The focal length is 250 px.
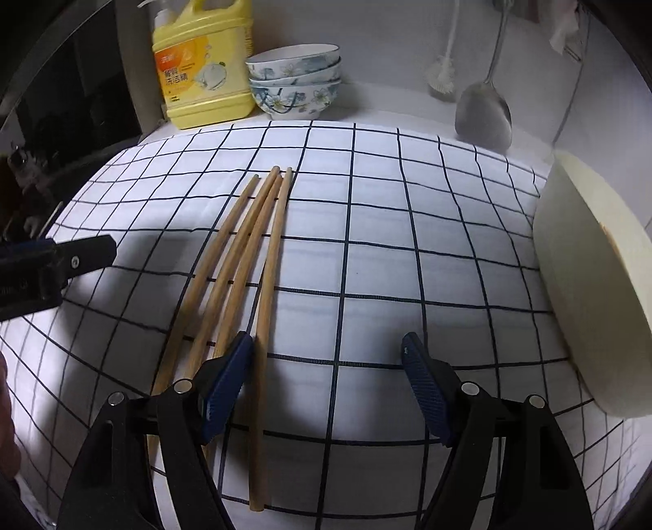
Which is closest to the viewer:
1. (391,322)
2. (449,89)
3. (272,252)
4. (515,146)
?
(391,322)

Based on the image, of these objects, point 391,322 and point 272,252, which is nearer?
point 391,322

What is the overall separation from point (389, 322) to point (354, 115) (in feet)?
1.001

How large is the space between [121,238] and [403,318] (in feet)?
0.749

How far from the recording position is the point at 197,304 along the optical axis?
0.131 m

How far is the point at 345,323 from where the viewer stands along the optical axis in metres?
0.130

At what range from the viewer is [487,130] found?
24.6 cm

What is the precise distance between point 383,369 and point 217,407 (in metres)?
0.079

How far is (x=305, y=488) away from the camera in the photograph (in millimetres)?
83

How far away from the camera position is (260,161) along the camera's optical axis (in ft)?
0.701

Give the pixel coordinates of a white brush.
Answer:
[442, 73]

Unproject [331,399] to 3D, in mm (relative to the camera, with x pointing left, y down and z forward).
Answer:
(-2, 57, 108)

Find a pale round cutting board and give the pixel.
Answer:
[591, 285]

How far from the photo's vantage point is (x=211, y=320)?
0.125m

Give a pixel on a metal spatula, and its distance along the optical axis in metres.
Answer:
(485, 110), 0.225 metres

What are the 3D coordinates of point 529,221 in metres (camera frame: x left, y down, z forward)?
(-0.210, -0.059, 0.192)

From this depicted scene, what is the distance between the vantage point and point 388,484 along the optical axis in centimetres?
8.4

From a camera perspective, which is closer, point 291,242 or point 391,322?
point 391,322

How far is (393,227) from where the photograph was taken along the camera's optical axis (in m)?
0.171

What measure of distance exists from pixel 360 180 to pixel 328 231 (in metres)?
0.068
